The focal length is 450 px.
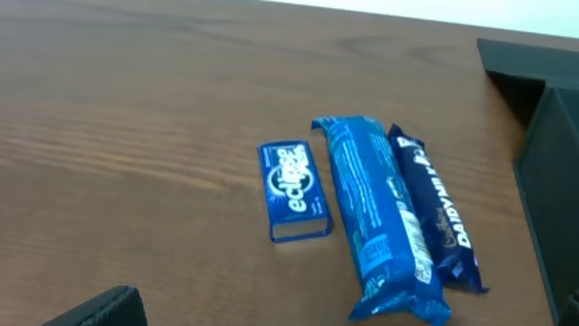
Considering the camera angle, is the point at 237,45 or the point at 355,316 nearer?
the point at 355,316

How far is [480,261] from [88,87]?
36.9 cm

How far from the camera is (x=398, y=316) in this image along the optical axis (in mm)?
259

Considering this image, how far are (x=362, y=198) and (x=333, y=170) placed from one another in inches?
1.74

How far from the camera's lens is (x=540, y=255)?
287 mm

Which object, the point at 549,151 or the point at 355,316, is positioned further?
the point at 549,151

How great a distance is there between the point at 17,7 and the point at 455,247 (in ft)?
1.839

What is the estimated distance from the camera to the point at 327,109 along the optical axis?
416 mm

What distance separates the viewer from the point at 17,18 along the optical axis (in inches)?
21.27

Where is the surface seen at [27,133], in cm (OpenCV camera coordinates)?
(-20.6, -2.4, 38.6)

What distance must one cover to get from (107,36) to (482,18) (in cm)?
46.0

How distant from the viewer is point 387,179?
286mm

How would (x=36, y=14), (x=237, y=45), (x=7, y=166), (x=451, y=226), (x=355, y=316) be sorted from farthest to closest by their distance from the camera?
(x=36, y=14) → (x=237, y=45) → (x=7, y=166) → (x=451, y=226) → (x=355, y=316)

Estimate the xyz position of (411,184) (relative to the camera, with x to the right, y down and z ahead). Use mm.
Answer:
(86, 15, 310)

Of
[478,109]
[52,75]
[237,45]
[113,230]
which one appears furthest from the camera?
[237,45]

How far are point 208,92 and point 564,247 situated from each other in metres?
0.323

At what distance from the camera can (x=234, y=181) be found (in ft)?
1.129

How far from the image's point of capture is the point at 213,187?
1.116ft

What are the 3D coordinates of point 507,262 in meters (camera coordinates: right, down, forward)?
(0.145, 0.067, 0.286)

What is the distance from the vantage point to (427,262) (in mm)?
240

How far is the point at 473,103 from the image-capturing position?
1.406ft

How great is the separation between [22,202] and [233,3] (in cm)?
36.8
